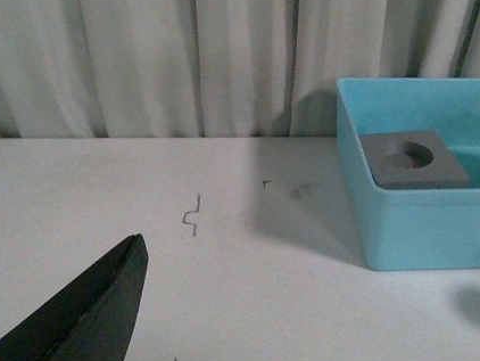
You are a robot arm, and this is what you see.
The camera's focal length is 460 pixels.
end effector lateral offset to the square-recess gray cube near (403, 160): Right by 12.0 cm.
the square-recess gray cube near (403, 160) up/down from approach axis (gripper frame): Down by 18.3 cm.
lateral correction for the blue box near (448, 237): Right by 14.3 cm.
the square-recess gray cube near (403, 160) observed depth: 47.7 cm.
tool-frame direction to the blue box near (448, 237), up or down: Down.
